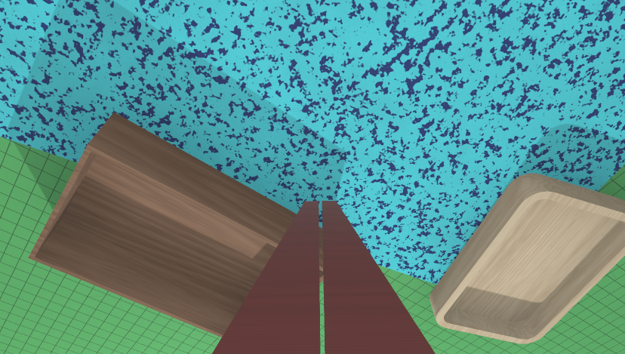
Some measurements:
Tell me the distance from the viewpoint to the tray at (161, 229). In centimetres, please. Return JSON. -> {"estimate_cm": 27.9}
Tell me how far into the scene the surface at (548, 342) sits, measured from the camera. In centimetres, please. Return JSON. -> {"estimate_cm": 36.0}
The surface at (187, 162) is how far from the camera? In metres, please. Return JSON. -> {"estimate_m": 0.245}
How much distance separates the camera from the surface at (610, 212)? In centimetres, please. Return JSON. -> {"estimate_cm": 25.8}
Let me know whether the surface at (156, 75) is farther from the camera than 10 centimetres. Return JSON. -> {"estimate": true}
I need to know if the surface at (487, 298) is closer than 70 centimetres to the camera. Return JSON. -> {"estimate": true}
